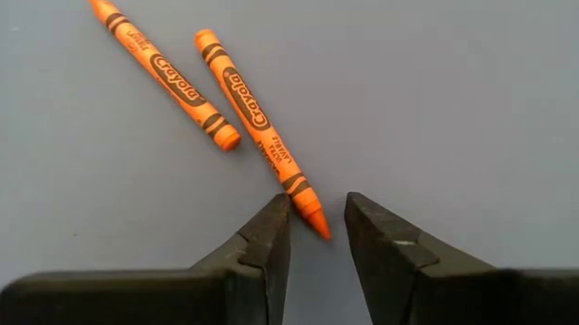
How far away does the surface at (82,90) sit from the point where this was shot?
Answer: 11.8 centimetres
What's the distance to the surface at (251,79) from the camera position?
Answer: 12.0 centimetres
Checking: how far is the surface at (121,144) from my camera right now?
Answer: 11.4 centimetres
